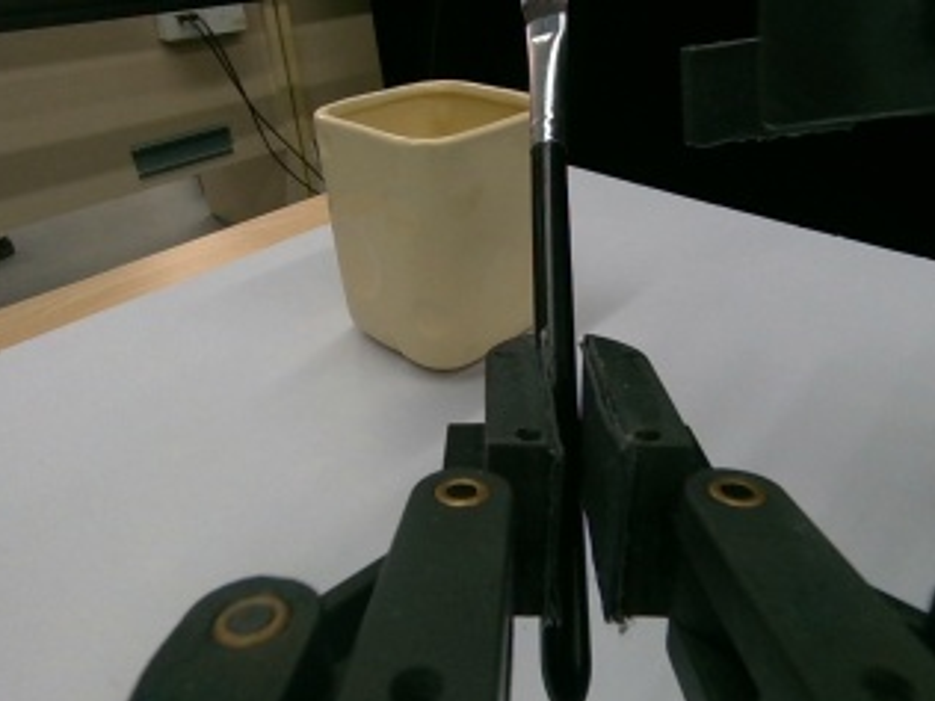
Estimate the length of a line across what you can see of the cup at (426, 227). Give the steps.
Actual size ≈ 13.5 cm
Edges: (421, 84), (432, 368)
Apparent size = √((432 - 421)² + (368 - 84)²) = 284 px
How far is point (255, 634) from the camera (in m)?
0.06
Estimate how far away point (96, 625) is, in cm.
19.6
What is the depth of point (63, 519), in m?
0.23
